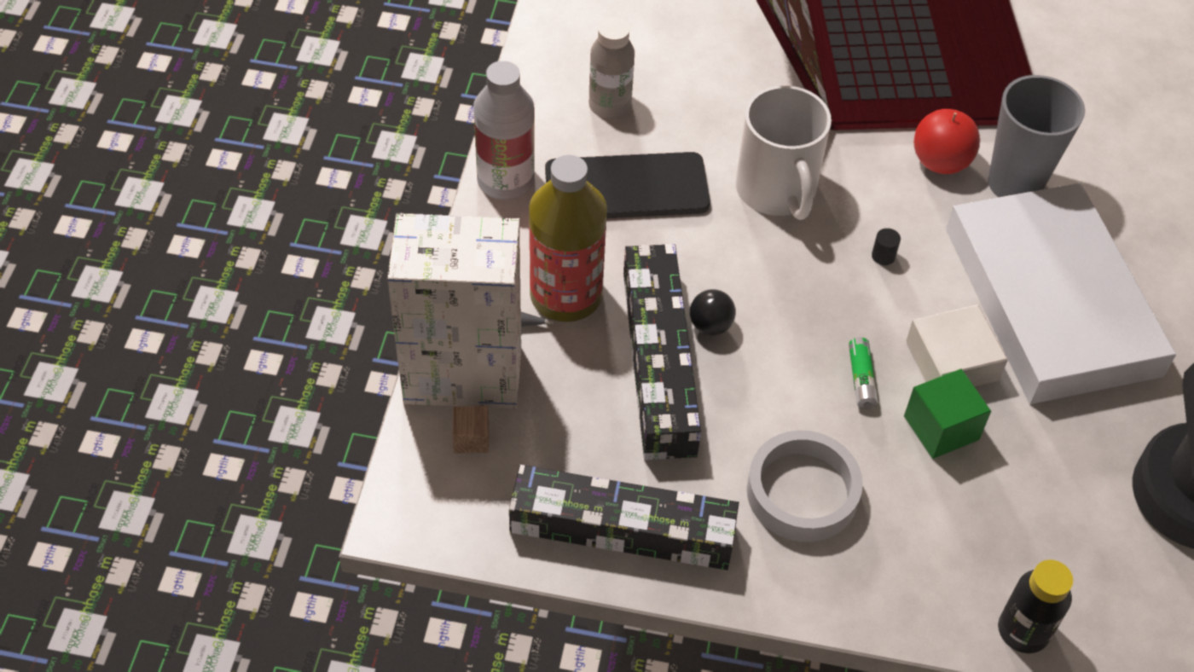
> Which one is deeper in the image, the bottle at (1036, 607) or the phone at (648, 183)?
the phone
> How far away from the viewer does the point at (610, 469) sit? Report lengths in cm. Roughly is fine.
about 139 cm
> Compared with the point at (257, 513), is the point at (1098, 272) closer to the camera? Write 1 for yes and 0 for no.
1
